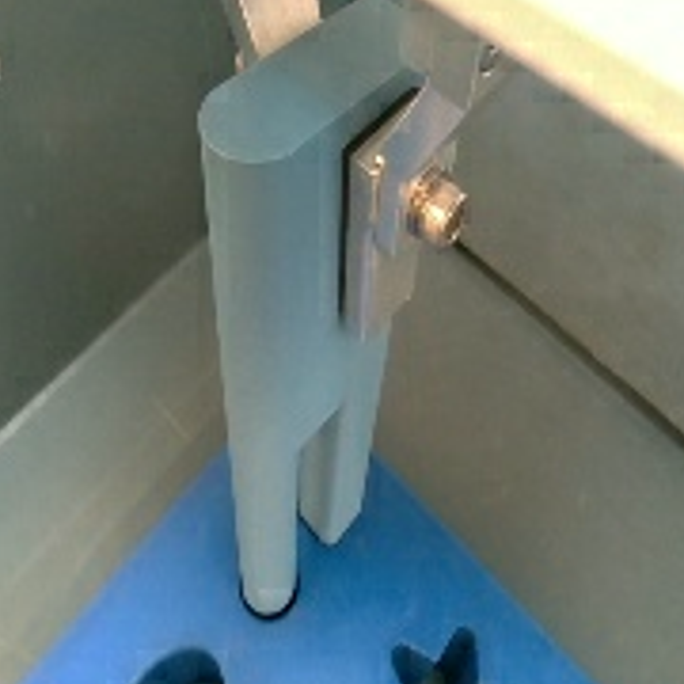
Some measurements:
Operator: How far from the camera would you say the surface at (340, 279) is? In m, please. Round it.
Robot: 0.14 m.
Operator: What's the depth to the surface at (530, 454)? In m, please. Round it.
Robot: 0.31 m.
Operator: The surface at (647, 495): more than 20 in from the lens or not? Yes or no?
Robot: No.
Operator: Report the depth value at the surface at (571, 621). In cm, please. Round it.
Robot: 27 cm.
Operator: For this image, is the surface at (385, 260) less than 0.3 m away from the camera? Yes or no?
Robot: Yes.
